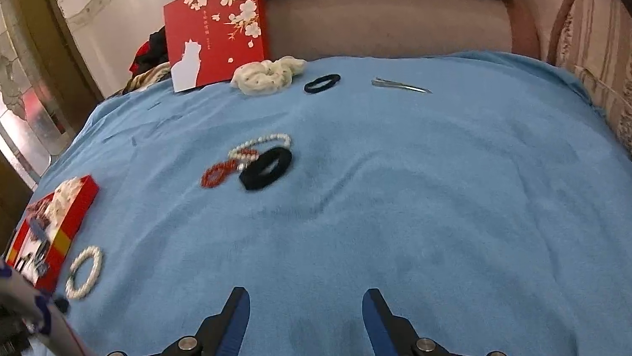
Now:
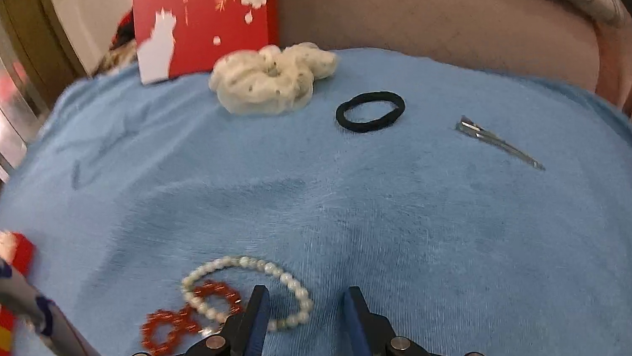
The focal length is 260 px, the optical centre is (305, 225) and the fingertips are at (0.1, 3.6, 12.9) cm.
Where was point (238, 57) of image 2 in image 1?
[248, 65]
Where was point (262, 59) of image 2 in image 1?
[262, 66]
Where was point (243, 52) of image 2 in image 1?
[250, 63]
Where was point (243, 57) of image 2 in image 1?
[251, 65]
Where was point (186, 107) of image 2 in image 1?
[215, 98]
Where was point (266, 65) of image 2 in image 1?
[264, 70]
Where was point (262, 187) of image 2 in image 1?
[266, 117]
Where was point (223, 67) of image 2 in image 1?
[240, 71]
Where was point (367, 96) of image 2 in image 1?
[321, 78]
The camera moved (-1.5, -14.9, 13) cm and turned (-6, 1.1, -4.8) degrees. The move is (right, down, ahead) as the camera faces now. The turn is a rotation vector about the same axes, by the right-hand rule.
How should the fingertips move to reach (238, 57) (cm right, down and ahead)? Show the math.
In image 1: (248, 65)
Lens distortion: too large to triangulate
Depth ~ 20.2 cm
Right of the camera ~ -6.4 cm
Down from the camera ~ -15.9 cm
Offset = (right, down, depth) - fingertips = (-6.4, -15.9, 20.2) - (0.1, 3.6, 12.9) = (-6.5, -19.5, 7.3) cm
Between the fingers? no
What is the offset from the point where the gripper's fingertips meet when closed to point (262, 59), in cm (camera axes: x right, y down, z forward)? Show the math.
In image 1: (262, 66)
Lens distortion: too large to triangulate
Depth ~ 20.5 cm
Right of the camera ~ -4.1 cm
Down from the camera ~ -15.5 cm
Offset = (right, down, depth) - fingertips = (-4.1, -15.5, 20.5) - (0.1, 3.6, 12.9) = (-4.2, -19.1, 7.6) cm
Between the fingers? no
